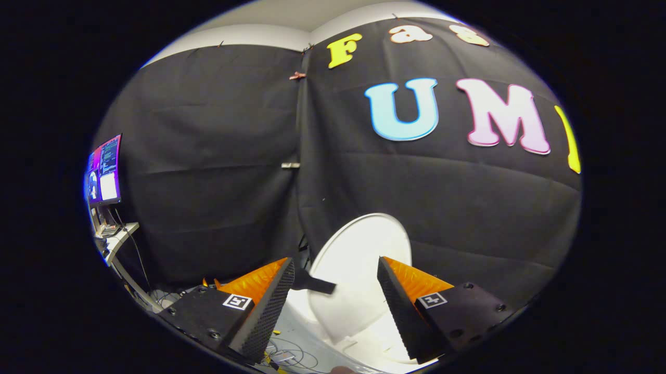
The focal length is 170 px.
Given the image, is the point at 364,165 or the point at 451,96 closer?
the point at 451,96

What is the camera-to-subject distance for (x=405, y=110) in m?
0.59

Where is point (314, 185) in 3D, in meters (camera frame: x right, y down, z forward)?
(-0.144, -0.057, 1.031)

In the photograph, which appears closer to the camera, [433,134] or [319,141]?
[433,134]

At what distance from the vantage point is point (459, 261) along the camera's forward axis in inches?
20.45

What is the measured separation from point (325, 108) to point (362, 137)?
1.154ft

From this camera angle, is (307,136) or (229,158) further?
(307,136)

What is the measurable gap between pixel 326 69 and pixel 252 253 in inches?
57.50

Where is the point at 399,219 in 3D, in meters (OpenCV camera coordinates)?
(0.272, 0.132, 0.706)

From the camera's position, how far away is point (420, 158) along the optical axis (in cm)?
59.7

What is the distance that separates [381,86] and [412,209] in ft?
2.17

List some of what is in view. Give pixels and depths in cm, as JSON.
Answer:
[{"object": "black cloth wall", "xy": [208, 156], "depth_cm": 62.6}]

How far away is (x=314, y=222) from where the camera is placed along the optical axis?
1.11m

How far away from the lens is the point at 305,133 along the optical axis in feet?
3.11

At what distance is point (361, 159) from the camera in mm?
784

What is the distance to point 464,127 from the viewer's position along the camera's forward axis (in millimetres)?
443

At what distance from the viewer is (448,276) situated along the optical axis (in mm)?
552

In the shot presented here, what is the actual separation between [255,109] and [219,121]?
218mm
